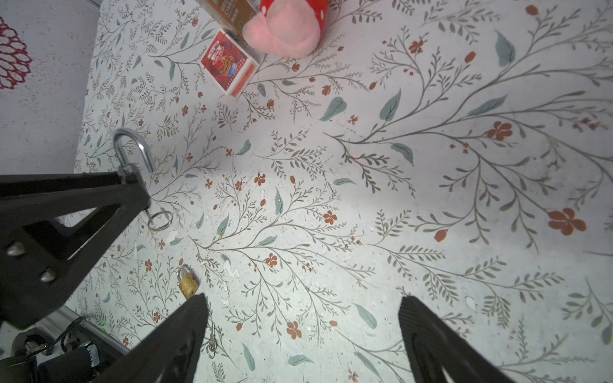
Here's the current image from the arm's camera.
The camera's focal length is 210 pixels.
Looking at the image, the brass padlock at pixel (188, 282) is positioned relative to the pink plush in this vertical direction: down.
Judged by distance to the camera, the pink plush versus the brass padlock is closer.
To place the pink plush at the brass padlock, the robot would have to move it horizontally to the left in the image.
